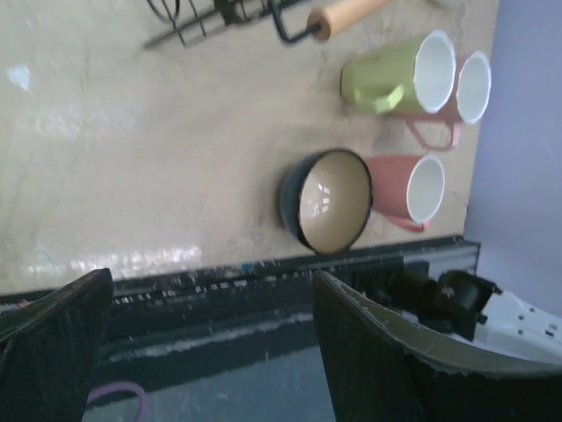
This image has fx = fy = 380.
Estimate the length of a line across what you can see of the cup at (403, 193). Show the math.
Actual size ≈ 9.2 cm
Edge pixels: (372, 193), (443, 193)
Size in pixels = 443 − 372 = 71 px
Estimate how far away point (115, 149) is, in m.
0.349
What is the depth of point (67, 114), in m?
0.322
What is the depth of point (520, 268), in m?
0.717
